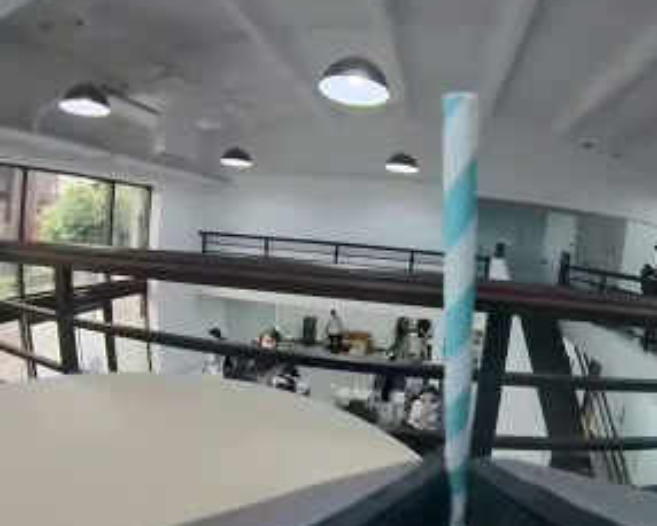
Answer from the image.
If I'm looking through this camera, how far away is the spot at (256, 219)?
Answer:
778 centimetres
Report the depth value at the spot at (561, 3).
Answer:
258 centimetres
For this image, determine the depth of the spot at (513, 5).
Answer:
285 centimetres
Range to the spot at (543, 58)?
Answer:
365 centimetres
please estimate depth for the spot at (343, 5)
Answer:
352 centimetres
